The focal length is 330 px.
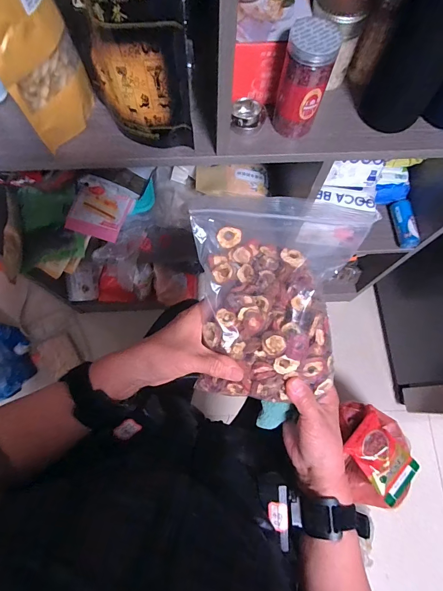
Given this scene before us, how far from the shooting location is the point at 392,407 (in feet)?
3.530

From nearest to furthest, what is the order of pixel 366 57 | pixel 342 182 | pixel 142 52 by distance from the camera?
pixel 142 52 → pixel 366 57 → pixel 342 182

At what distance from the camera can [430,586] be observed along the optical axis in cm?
100.4

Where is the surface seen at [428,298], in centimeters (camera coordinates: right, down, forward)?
(62.7, 0.8, 101.2)

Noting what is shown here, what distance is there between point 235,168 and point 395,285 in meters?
0.703

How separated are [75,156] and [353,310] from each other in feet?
3.562

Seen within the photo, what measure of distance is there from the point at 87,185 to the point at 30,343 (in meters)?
0.622

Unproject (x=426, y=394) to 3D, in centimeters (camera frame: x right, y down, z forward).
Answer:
(60.2, 28.9, 97.7)

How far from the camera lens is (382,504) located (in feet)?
2.510

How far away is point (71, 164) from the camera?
47.5 centimetres

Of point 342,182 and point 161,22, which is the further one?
point 342,182

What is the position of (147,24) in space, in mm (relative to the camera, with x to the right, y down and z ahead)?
(-69, -254, 311)

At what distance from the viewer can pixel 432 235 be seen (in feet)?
2.432

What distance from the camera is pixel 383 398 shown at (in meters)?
1.110

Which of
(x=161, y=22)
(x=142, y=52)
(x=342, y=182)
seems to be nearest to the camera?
(x=161, y=22)

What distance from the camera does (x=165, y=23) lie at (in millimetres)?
311

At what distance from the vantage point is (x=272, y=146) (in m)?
0.484

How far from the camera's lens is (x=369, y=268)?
41.51 inches

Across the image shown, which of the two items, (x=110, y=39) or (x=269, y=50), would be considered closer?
(x=110, y=39)

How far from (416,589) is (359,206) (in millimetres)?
1193

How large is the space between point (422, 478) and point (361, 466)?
0.476 meters

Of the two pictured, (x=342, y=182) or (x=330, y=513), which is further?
(x=342, y=182)

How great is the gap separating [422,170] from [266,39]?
536 mm
